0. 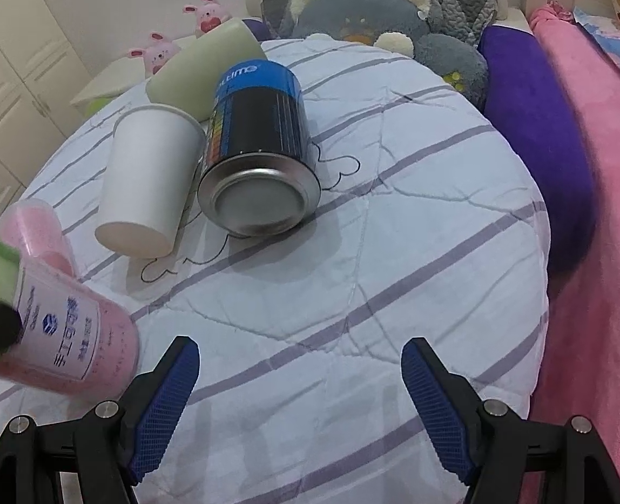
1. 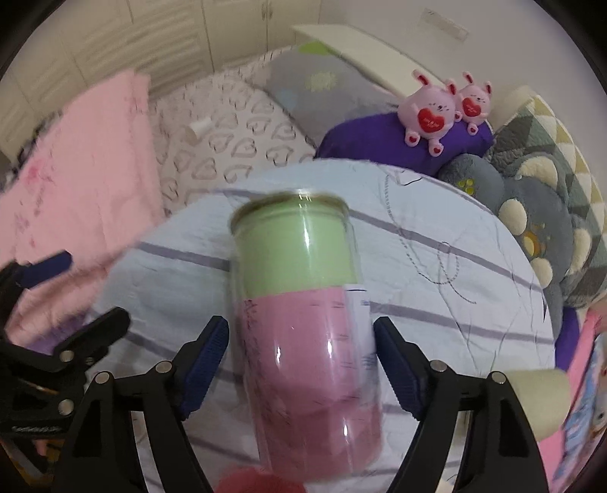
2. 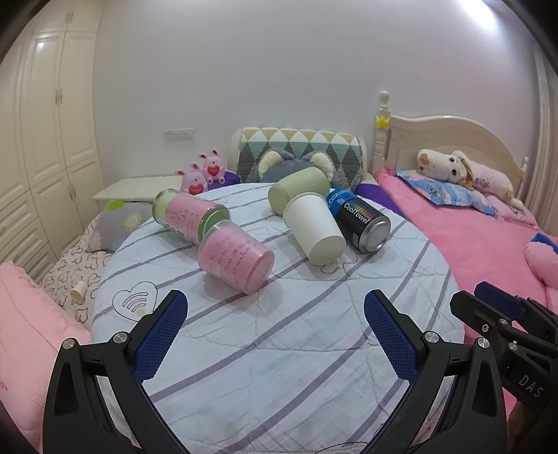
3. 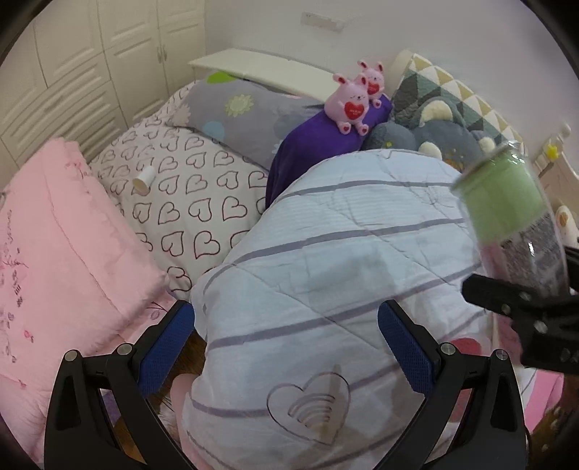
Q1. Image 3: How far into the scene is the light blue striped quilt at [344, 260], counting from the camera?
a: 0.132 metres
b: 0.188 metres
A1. b: 0.188 metres

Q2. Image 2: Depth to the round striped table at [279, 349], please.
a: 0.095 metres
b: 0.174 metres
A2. b: 0.174 metres

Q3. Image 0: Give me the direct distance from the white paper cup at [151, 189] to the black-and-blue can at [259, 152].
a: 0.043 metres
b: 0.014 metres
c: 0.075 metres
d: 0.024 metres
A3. c: 0.075 metres

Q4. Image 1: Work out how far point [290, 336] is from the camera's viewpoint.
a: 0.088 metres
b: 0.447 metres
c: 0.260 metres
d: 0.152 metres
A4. a: 0.088 metres

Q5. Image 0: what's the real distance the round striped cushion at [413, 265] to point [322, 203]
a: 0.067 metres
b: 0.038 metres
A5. a: 0.067 metres

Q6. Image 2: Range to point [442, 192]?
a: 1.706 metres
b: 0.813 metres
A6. b: 0.813 metres

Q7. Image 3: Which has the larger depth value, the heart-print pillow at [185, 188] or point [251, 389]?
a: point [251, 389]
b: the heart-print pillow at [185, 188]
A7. b: the heart-print pillow at [185, 188]

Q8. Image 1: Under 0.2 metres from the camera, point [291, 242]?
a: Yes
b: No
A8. a: Yes

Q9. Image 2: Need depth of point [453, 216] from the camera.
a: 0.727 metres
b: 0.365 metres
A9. a: 0.727 metres

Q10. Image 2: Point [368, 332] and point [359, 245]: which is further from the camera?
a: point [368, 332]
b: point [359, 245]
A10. b: point [359, 245]

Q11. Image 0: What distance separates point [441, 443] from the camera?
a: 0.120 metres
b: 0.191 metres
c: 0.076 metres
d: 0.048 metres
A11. c: 0.076 metres

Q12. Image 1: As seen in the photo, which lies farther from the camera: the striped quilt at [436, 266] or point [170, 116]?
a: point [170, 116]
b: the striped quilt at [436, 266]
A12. a: point [170, 116]

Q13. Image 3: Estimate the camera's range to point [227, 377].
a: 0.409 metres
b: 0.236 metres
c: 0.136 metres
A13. c: 0.136 metres

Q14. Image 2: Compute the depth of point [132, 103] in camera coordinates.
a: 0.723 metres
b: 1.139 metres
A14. b: 1.139 metres

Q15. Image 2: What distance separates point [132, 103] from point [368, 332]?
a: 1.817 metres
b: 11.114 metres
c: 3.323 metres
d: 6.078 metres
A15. a: 1.817 metres

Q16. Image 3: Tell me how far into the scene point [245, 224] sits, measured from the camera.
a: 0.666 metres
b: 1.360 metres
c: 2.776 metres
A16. a: 0.666 metres

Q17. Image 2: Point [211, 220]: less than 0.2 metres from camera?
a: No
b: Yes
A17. a: No

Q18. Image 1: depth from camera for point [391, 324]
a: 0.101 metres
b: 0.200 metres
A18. a: 0.101 metres

